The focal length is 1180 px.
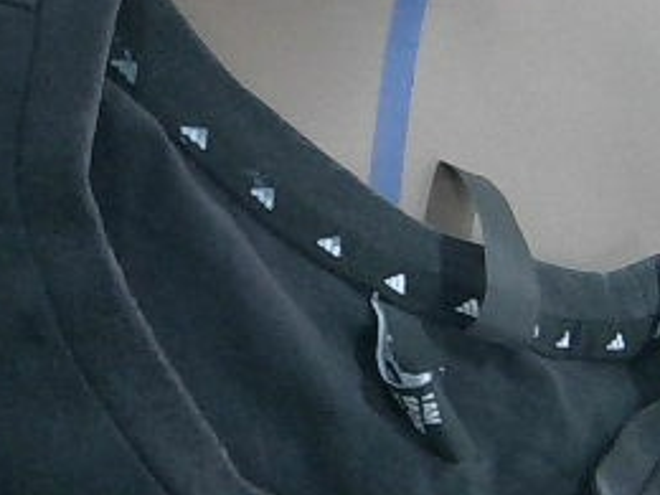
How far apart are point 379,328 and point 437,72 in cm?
8.0

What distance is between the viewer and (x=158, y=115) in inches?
10.01

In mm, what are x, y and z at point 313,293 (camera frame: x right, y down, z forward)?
(-4, 10, 266)

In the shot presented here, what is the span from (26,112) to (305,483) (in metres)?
0.095

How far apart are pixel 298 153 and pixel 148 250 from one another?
4.8cm

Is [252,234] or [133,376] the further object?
[252,234]

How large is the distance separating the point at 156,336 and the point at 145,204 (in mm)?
28

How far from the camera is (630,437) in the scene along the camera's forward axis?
31.2 centimetres

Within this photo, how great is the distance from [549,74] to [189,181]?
0.136m

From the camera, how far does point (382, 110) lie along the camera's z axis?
299 millimetres

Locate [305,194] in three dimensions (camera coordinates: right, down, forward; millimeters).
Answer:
(-6, -12, 270)

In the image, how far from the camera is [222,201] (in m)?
0.259

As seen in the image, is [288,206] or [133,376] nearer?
[133,376]

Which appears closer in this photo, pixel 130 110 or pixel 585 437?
pixel 130 110

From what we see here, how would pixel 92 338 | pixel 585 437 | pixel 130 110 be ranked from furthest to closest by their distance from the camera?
pixel 585 437 → pixel 130 110 → pixel 92 338

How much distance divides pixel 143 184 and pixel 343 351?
5.9 cm

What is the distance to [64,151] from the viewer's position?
0.225 meters

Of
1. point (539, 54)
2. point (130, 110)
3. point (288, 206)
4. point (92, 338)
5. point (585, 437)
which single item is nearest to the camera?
point (92, 338)

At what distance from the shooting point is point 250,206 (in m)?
0.262

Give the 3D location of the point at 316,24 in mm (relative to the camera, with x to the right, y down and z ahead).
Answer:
(-4, -55, 294)

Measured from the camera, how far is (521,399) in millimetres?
295

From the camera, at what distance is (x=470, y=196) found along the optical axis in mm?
303

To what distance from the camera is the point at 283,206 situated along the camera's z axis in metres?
0.266
